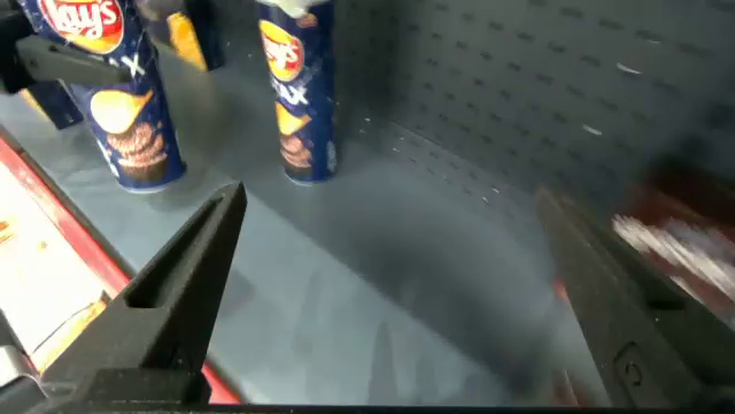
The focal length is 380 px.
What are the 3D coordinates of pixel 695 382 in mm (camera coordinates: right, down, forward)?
(56, 30, 63)

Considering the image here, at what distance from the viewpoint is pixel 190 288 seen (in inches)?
3.25

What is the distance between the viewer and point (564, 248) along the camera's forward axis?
0.342 feet

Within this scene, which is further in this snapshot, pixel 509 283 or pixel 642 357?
pixel 509 283

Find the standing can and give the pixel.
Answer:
(298,93)

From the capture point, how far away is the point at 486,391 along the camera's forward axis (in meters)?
0.31

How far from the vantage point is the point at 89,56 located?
0.898 feet

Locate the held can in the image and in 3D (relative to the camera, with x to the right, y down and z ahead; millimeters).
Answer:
(121, 93), at (-197, -90, 300)

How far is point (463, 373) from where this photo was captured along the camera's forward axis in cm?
31.4

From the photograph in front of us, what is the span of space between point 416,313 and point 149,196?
316 millimetres

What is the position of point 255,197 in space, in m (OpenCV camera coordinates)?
(-0.124, -0.009, 0.421)

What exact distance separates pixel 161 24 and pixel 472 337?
0.62m

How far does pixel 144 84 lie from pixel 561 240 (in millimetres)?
332

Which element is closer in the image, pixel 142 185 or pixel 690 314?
pixel 690 314

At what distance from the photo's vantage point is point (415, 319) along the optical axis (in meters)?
0.34

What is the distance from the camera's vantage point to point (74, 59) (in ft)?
0.88

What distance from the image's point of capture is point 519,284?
36.6 cm

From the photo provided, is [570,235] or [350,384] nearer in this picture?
[570,235]

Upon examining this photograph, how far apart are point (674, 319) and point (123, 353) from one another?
10.4cm
